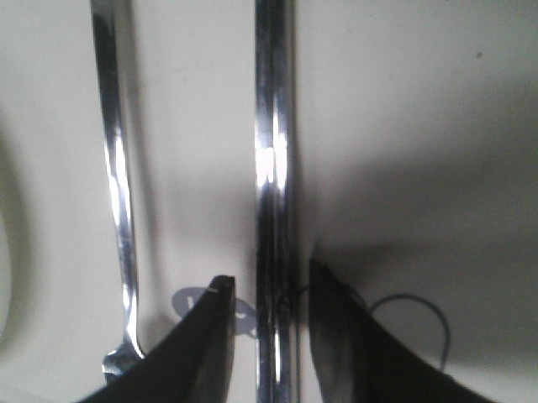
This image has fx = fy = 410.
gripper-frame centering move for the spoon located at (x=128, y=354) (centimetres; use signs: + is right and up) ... [-5.1, -3.2]
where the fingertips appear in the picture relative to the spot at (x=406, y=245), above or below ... below
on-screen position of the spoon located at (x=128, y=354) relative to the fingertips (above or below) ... below
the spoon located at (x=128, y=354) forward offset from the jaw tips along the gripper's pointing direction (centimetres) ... 1.7
